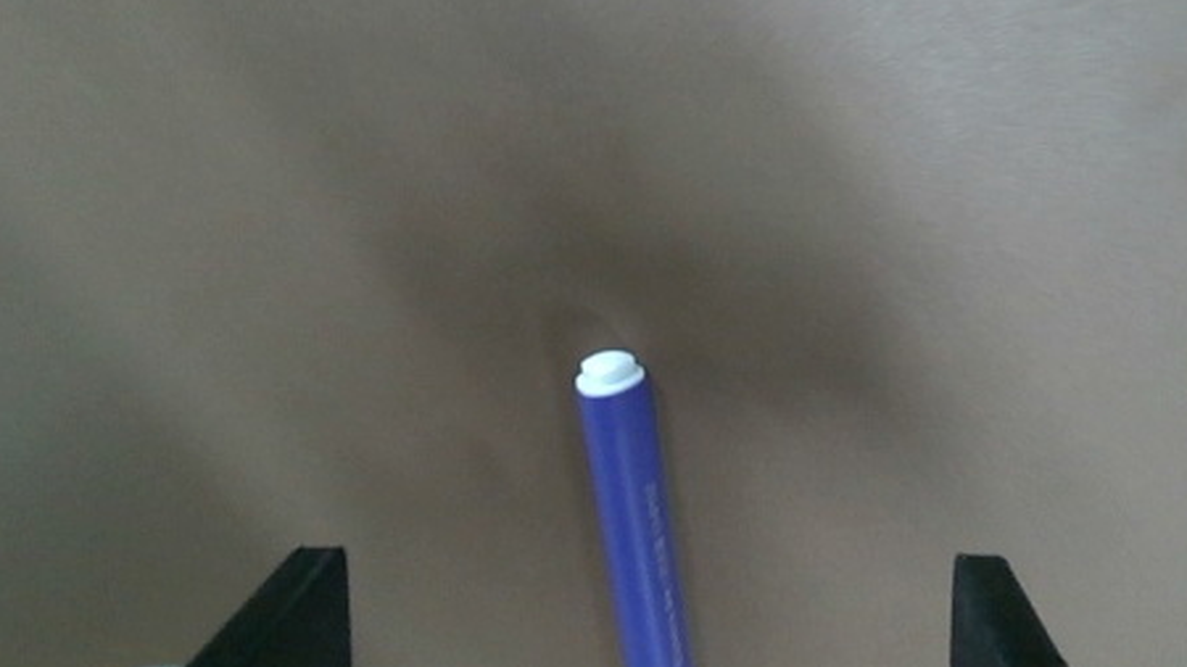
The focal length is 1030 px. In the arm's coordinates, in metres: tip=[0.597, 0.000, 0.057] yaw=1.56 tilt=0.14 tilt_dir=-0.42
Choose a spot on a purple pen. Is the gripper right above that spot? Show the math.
Purple pen: pixel (618, 415)
Spot straight below the gripper: (687, 409)
Offset right in the picture: about -0.015 m
Offset up in the picture: about 0.002 m
Picture right, in the arm's axes = (cos(yaw), sin(yaw)) = (cos(1.56), sin(1.56)) = (0.011, 1.000)
Picture up, in the arm's axes = (-sin(yaw), cos(yaw)) = (-1.000, 0.011)
Move = offset right * picture right + offset up * picture up = -0.015 * (0.011, 1.000) + 0.002 * (-1.000, 0.011) = (-0.002, -0.015) m
Target = tip + move = (0.597, 0.000) + (-0.002, -0.015) = (0.595, -0.015) m
Distance to move = sqrt((-0.002)^2 + (-0.015)^2) = 0.015 m
Lined up (within 0.02 m)? 0.015 < 0.02, so yes
